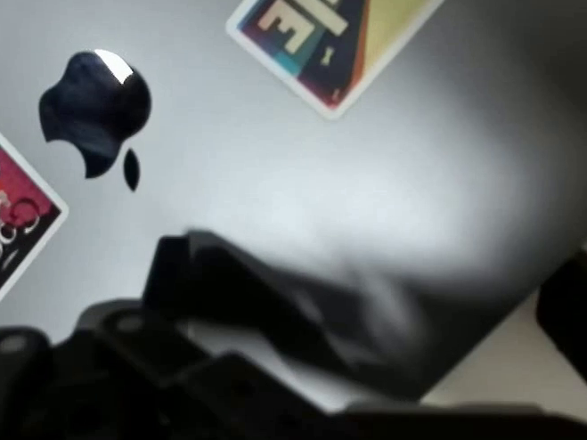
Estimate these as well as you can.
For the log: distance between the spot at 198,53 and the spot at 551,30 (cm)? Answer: 7.7 centimeters.
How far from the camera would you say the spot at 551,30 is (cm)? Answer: 13.4 centimeters.
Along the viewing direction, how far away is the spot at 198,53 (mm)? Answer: 154 millimeters.
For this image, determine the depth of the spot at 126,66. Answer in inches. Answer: 6.3 inches.
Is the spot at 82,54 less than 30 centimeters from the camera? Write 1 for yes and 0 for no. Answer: 1
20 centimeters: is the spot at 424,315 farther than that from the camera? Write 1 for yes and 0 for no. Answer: 0
